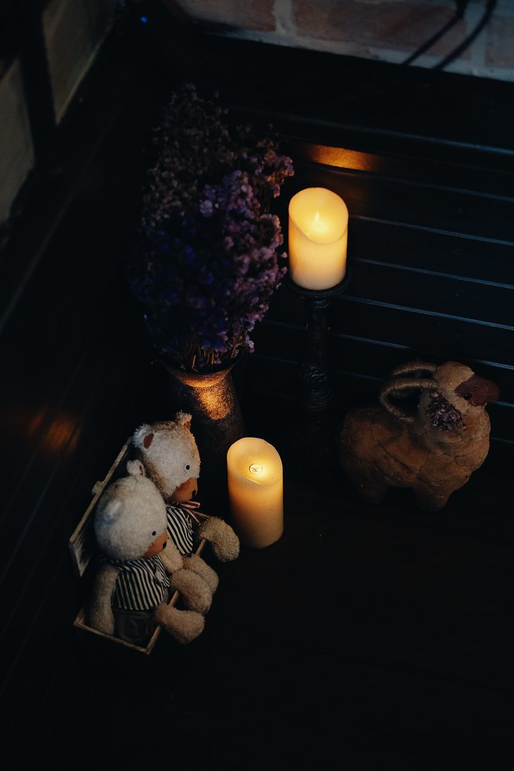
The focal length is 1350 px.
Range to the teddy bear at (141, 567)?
about 160 centimeters

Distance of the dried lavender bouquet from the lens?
about 146 centimeters

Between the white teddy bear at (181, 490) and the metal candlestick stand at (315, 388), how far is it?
about 22 centimeters

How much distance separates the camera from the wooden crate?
about 158 centimeters

